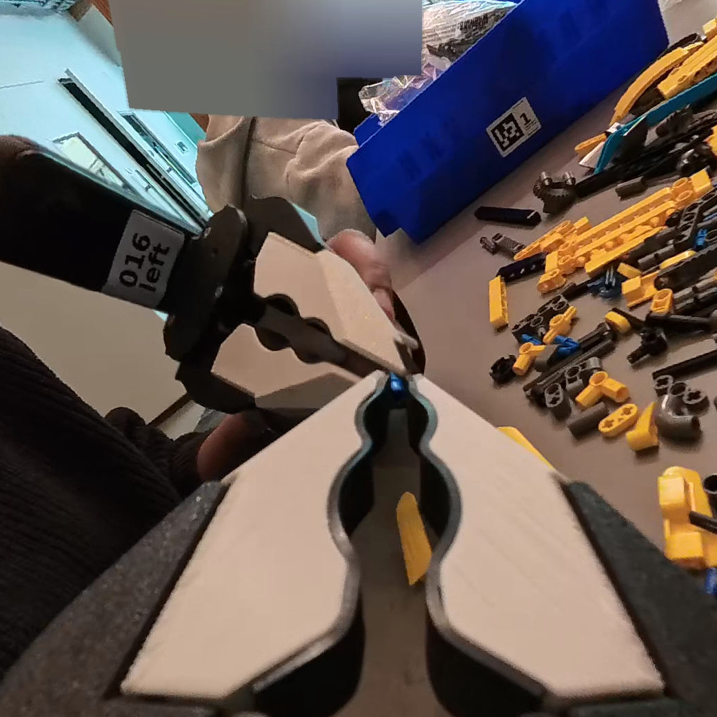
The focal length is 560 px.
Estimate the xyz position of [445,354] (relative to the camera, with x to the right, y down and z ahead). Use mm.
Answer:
(56, 1, 349)

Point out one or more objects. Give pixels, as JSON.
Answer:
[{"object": "blue pin", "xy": [394, 382]}]

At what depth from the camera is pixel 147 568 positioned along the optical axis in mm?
79

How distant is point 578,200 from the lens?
1.254 feet

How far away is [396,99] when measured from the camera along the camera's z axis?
2.162 ft

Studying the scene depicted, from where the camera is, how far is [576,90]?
49.7 cm

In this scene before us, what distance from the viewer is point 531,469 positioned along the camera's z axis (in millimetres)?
95

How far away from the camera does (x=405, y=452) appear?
294 mm

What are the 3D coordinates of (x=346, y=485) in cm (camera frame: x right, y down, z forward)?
(-0.2, 2.3, 9.5)

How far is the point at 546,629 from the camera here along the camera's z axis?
6.5 cm

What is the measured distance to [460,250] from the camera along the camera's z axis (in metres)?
0.471
